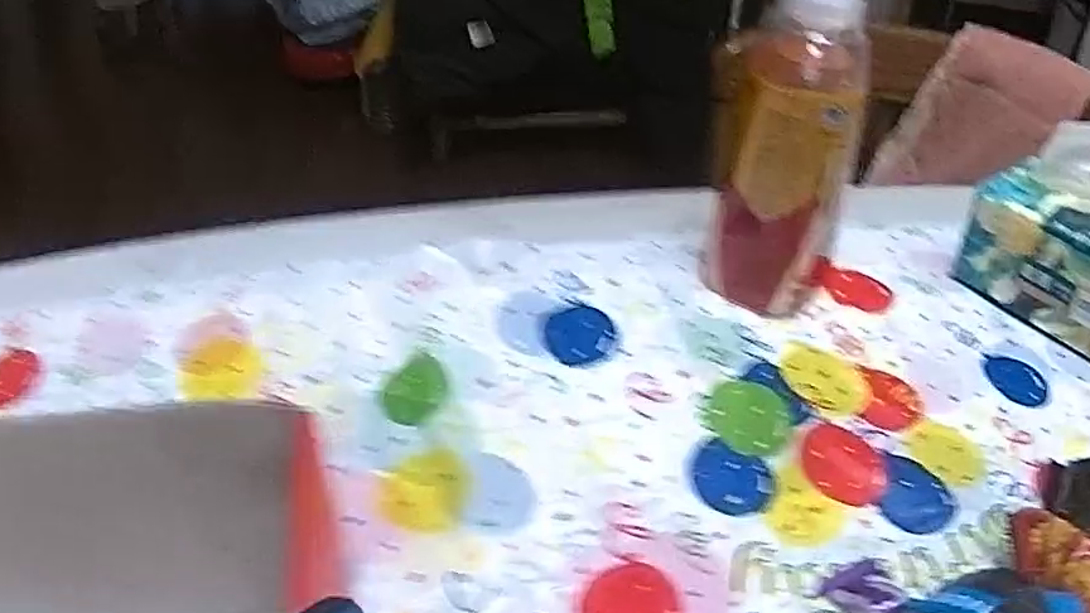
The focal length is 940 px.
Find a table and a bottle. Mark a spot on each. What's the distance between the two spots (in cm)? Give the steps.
Table: at (68, 299), depth ≈ 46.5 cm
Bottle: at (785, 149), depth ≈ 46.7 cm
Offset across the image ≈ 41.6 cm
Depth offset = 46.7 − 46.5 = 0.2 cm
Distance = √(offset across the image² + depth offset²) = √(41.6² + 0.2²) = 41.6 cm
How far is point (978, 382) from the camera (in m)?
0.507
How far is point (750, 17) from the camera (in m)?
2.010
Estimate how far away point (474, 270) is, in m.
0.521
